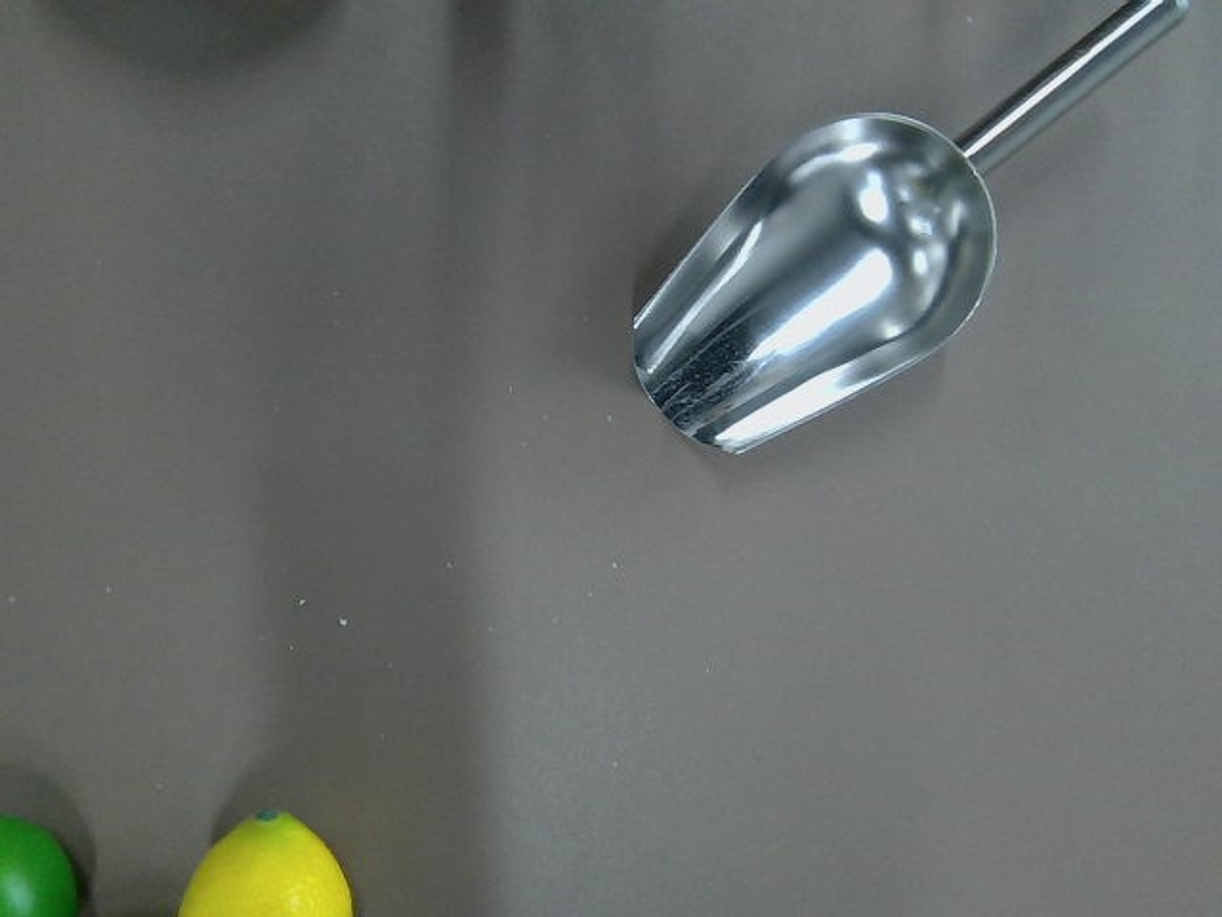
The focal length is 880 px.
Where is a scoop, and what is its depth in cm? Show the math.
Location: (823, 277)
Endpoints: (837, 120), (990, 273)
Size in pixels = √((990 − 837)² + (273 − 120)²) = 216 px
Real size ≈ 8.1 cm
Depth = focal length × real size / size in pixels = 880 × 8.1 / 216 = 33.0 cm
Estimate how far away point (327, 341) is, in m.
0.37
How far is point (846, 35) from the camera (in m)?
0.37
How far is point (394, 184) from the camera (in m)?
0.37
